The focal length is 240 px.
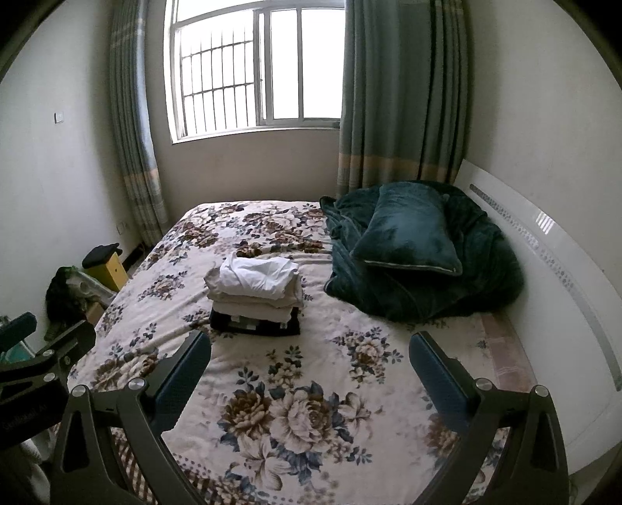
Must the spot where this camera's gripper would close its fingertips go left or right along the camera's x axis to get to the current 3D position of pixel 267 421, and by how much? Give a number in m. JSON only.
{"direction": "left", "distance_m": 0.135}

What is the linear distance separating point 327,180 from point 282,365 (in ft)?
5.14

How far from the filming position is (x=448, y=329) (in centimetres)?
88.9

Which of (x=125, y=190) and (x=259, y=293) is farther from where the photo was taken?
(x=125, y=190)

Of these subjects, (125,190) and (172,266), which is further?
(125,190)

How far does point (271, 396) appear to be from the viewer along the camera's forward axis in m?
0.71

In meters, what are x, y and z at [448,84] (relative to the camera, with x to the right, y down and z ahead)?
(0.979, -1.269, 1.140)

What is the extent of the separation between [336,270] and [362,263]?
20.7 cm

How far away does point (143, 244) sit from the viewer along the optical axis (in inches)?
96.49

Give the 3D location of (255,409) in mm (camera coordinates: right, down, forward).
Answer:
(-174, 472, 674)

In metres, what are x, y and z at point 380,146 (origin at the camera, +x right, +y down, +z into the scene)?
(0.526, -0.878, 1.602)

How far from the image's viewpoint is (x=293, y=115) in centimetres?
180.3

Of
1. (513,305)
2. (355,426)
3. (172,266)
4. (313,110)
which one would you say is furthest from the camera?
(313,110)

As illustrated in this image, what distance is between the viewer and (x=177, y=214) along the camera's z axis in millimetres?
2342

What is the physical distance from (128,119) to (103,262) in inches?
54.18

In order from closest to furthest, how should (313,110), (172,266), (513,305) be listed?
(513,305)
(172,266)
(313,110)

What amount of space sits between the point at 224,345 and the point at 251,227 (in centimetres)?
89.8

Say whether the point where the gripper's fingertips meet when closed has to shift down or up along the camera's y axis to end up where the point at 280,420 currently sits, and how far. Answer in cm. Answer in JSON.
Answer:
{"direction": "down", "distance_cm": 45.8}

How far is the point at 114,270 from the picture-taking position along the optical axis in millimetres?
1566

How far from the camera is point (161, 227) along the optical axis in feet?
7.41

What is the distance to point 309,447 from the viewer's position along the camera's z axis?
0.58 meters

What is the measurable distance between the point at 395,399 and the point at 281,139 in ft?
6.27

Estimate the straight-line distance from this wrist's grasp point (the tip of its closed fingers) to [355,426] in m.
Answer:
0.70

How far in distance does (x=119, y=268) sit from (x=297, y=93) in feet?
7.09

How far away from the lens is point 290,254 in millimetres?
1313

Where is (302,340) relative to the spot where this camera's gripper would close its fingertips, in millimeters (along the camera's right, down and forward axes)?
(-27, 259, 774)

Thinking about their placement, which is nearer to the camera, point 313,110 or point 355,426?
point 355,426
